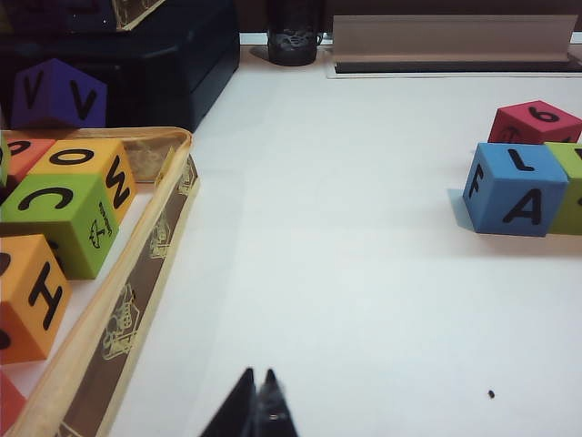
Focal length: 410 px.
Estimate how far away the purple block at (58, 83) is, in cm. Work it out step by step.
Actual size ≈ 5.3 cm
Edges: (58, 60), (58, 126)
Size in the image = 126 - 60 = 66 px
Distance = focal length · actual size / size in the image = 410 · 5.3 / 66 = 32.9 cm
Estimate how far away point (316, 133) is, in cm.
44.6
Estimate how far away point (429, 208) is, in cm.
33.9
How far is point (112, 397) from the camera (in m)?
0.209
